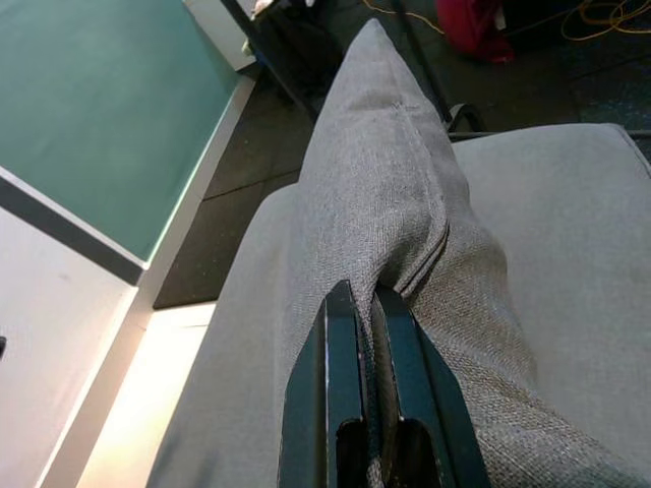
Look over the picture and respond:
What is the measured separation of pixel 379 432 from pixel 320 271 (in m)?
0.07

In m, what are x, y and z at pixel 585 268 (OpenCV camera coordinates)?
(0.209, 0.024, 0.330)

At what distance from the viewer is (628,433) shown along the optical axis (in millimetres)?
265

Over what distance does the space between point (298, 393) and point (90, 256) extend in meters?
1.34

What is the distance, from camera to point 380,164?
0.16 metres

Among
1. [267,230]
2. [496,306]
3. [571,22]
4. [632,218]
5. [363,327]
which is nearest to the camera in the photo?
[363,327]

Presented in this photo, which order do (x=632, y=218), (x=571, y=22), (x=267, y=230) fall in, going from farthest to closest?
1. (x=571, y=22)
2. (x=267, y=230)
3. (x=632, y=218)

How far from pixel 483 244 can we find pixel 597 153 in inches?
13.78

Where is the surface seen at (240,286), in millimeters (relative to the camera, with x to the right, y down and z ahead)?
(-121, 67, 589)

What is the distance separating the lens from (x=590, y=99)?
0.87 metres

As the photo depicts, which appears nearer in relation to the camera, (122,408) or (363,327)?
(363,327)

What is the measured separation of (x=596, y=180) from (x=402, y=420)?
1.336ft

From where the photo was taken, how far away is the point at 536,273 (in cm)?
34.4

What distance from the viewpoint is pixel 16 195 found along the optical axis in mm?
1096

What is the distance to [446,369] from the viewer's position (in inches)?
3.02

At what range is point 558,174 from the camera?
405mm

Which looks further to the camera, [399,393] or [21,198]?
[21,198]

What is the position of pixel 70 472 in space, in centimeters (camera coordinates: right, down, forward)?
(-63.8, 58.6, 103.5)

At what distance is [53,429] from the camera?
3.413 feet

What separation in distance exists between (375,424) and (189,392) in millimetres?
494

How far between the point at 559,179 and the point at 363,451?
0.41 m

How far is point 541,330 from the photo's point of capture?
0.32m

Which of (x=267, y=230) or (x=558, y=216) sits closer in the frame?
(x=558, y=216)
